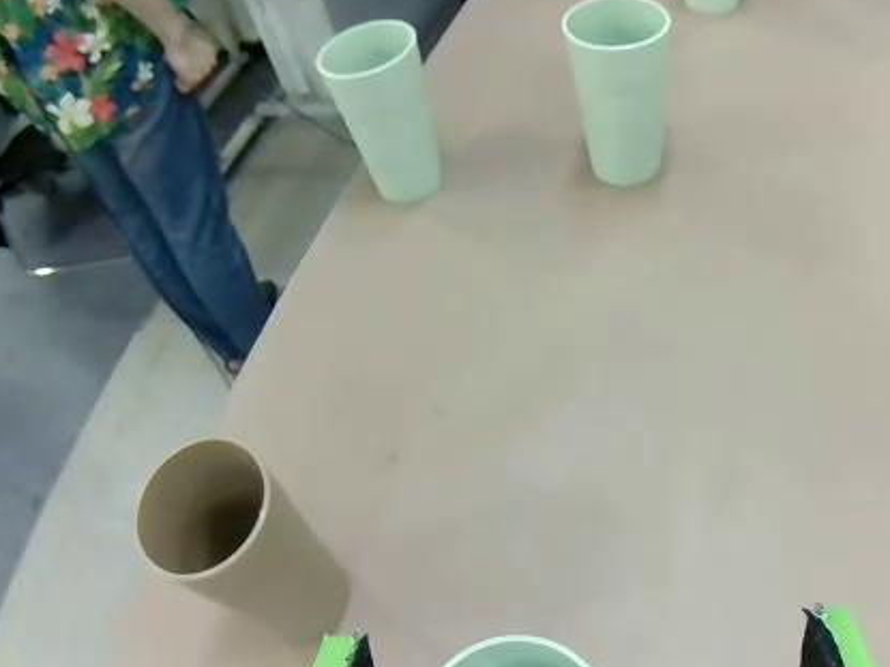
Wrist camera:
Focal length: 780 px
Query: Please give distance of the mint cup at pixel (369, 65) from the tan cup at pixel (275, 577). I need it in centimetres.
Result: 46.4 cm.
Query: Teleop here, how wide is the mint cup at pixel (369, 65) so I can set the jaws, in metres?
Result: 0.073 m.
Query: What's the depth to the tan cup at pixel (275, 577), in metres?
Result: 0.427 m.
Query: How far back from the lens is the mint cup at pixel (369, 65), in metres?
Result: 0.648 m.
